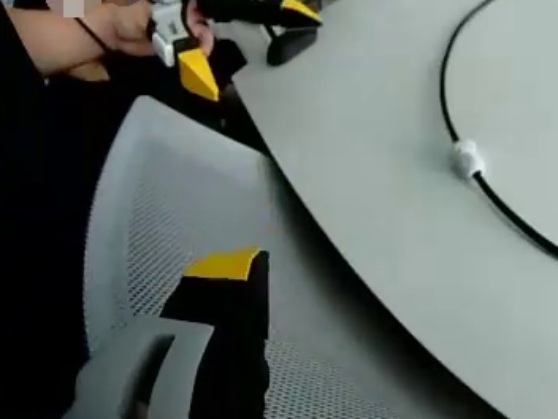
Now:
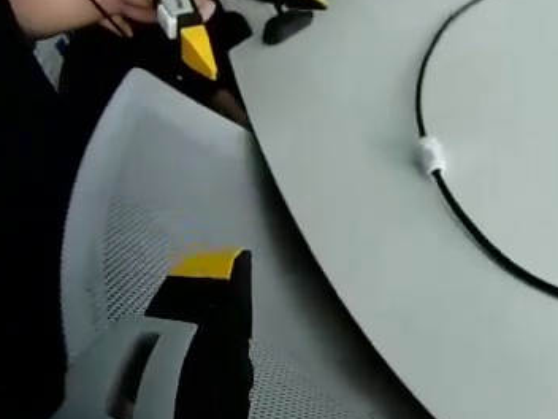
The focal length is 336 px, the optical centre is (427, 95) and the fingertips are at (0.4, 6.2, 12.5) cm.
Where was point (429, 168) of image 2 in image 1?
[470, 171]
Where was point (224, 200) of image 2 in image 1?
[243, 214]
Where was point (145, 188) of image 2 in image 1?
[161, 203]
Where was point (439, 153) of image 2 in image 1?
[477, 155]
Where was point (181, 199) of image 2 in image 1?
[198, 214]
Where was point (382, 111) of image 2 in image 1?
[407, 120]
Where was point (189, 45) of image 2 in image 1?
[188, 69]
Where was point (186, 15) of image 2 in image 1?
[182, 40]
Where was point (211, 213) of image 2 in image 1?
[231, 226]
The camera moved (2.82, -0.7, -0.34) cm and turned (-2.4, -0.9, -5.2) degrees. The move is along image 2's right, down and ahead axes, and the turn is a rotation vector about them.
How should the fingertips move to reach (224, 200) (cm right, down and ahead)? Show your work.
In image 1: (243, 214)
Lens distortion: too large to triangulate
Depth ≈ 26.9 cm
Right of the camera ≈ -19.5 cm
Down from the camera ≈ 10.1 cm
From the fingertips = (right, down, depth) − fingertips = (-19.5, 10.1, 26.9) − (0.4, 6.2, 12.5) = (-19.9, 3.9, 14.4) cm
Between the fingers? no
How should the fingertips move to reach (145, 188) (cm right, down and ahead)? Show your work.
In image 1: (161, 203)
Lens distortion: too large to triangulate
Depth ≈ 19.9 cm
Right of the camera ≈ -23.7 cm
Down from the camera ≈ 7.8 cm
From the fingertips = (right, down, depth) − fingertips = (-23.7, 7.8, 19.9) − (0.4, 6.2, 12.5) = (-24.1, 1.6, 7.4) cm
Between the fingers? no
